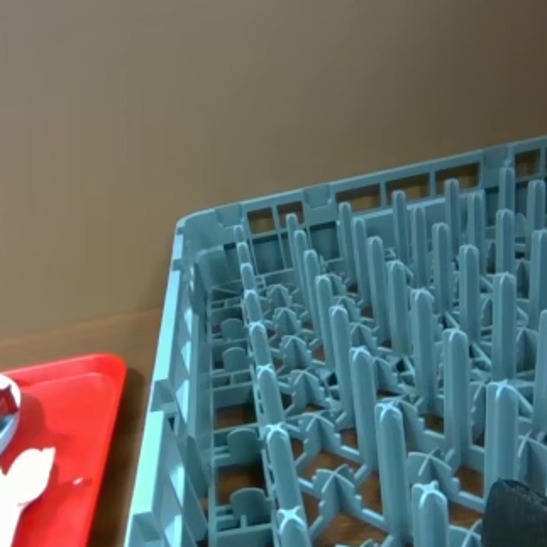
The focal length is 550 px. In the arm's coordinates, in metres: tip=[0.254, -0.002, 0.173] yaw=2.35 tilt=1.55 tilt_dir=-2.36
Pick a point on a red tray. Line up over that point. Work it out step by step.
Red tray: at (71, 388)
Where the gripper would land: below the picture
Offset right in the picture ≈ -0.185 m
Offset up in the picture ≈ 0.353 m
Picture right, in the arm's axes = (cos(yaw), sin(yaw)) = (cos(2.35), sin(2.35)) = (-0.703, 0.711)
Picture up, in the arm's axes = (-sin(yaw), cos(yaw)) = (-0.711, -0.703)
Move = offset right × picture right + offset up × picture up = -0.185 × (-0.703, 0.711) + 0.353 × (-0.711, -0.703) = (-0.121, -0.380) m
Goal = tip + move = (0.254, -0.002) + (-0.121, -0.380) = (0.133, -0.382) m
Length of the move = √((-0.121)² + (-0.380)²) = 0.399 m
Lined up already (within 0.02 m)? 0.399 ≥ 0.02, so no
